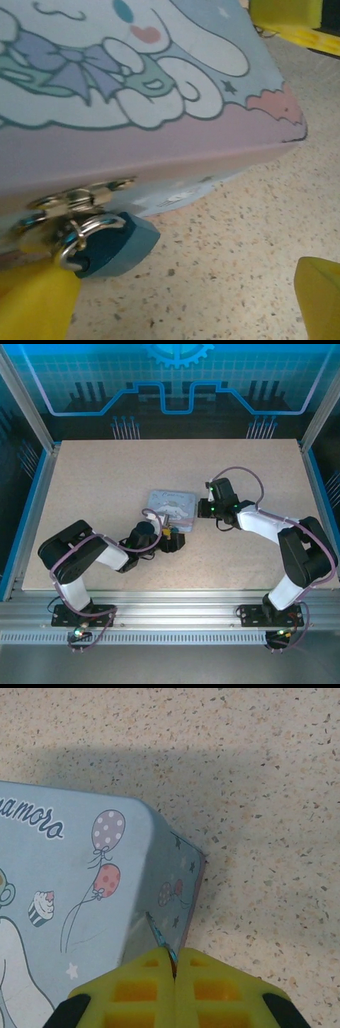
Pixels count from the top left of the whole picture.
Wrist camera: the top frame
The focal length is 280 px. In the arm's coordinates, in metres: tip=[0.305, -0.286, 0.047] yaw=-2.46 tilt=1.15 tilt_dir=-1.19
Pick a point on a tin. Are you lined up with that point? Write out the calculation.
Tin: pixel (168, 149)
Going straight down, the gripper lands at: (140, 287)
Offset right in the picture ≈ -0.031 m, ignoring height (the point only appears right of the landing spot because of the viewpoint)
Offset up in the picture ≈ 0.013 m
Picture right, in the arm's axes = (cos(yaw), sin(yaw)) = (cos(-2.46), sin(-2.46)) = (-0.777, -0.630)
Picture up, in the arm's axes = (-sin(yaw), cos(yaw)) = (0.630, -0.777)
Move = offset right × picture right + offset up × picture up = -0.031 × (-0.777, -0.630) + 0.013 × (0.630, -0.777) = (0.032, 0.009) m
Goal = tip + move = (0.305, -0.286) + (0.032, 0.009) = (0.337, -0.277) m
Length of the move = √(0.032² + 0.009²) = 0.033 m
Lined up (within 0.02 m)? 0.033 ≥ 0.02, so no
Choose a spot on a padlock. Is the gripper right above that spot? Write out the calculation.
Padlock: pixel (115, 245)
Going straight down, the gripper lands at: (140, 287)
Offset right in the picture ≈ -0.026 m
Offset up in the picture ≈ 0.003 m
Picture right, in the arm's axes = (cos(yaw), sin(yaw)) = (cos(-2.46), sin(-2.46)) = (-0.777, -0.630)
Picture up, in the arm's axes = (-sin(yaw), cos(yaw)) = (0.630, -0.777)
Move = offset right × picture right + offset up × picture up = -0.026 × (-0.777, -0.630) + 0.003 × (0.630, -0.777) = (0.022, 0.014) m
Goal = tip + move = (0.305, -0.286) + (0.022, 0.014) = (0.327, -0.272) m
Length of the move = √(0.022² + 0.014²) = 0.026 m
Lined up (within 0.02 m)? 0.026 ≥ 0.02, so no
